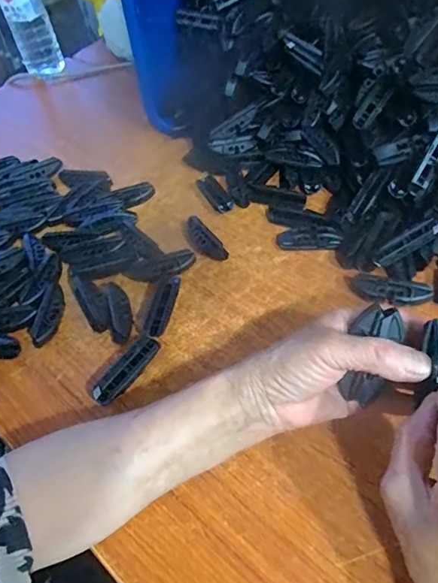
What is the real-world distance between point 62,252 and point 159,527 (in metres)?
0.304

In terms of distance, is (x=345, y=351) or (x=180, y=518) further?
(x=180, y=518)

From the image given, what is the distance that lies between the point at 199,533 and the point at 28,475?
12.5cm

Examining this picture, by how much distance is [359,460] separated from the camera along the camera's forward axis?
0.349 meters

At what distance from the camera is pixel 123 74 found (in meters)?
0.819

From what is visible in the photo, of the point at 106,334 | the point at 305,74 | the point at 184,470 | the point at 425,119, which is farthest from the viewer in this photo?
the point at 305,74

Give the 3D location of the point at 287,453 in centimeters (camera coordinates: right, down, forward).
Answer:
(5.3, 12.5, 35.9)

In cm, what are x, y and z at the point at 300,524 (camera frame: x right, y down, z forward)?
(5.7, 16.2, 32.5)

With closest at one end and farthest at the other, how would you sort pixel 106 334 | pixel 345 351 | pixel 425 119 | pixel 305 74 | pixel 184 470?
1. pixel 345 351
2. pixel 184 470
3. pixel 106 334
4. pixel 425 119
5. pixel 305 74

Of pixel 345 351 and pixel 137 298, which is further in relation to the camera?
pixel 137 298

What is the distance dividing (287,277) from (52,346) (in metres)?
0.244

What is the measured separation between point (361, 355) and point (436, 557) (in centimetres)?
11.1

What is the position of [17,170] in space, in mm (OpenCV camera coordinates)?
(-272, -165, 614)

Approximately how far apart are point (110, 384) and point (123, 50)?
2.263 feet

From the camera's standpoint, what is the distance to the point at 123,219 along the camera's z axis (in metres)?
0.529

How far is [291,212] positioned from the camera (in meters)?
0.529

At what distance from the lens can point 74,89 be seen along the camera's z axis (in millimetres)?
835

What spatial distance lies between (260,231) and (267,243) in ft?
0.074

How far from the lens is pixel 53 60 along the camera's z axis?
0.843 meters

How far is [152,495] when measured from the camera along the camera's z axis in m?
0.319

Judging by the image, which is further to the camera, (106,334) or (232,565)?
(106,334)

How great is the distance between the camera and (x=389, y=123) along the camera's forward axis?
1.668 feet

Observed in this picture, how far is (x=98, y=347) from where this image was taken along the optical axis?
0.441 metres
